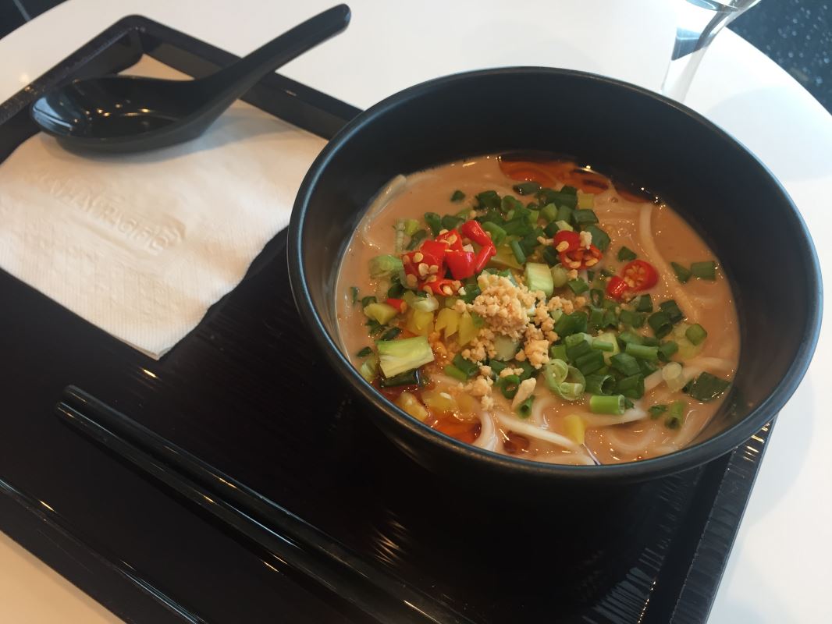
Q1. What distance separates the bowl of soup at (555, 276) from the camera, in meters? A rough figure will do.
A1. It's 0.33 meters away.

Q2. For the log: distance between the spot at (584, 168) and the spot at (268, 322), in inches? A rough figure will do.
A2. I get 5 inches.

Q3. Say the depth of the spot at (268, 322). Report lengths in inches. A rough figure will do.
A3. The spot at (268, 322) sits about 14 inches away.

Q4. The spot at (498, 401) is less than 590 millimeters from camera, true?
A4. Yes

